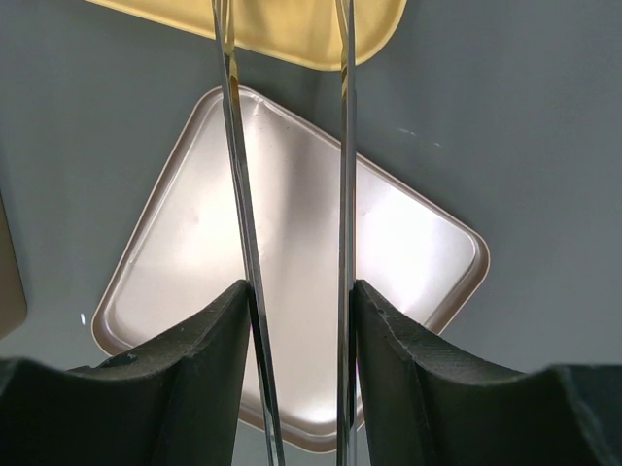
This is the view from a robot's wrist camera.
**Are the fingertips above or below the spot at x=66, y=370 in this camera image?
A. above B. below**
A. above

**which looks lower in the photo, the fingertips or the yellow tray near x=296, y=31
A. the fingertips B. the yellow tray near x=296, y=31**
A. the fingertips

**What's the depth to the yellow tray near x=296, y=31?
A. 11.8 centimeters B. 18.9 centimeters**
B. 18.9 centimeters

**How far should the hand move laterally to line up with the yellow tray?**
left by 0.3 centimeters

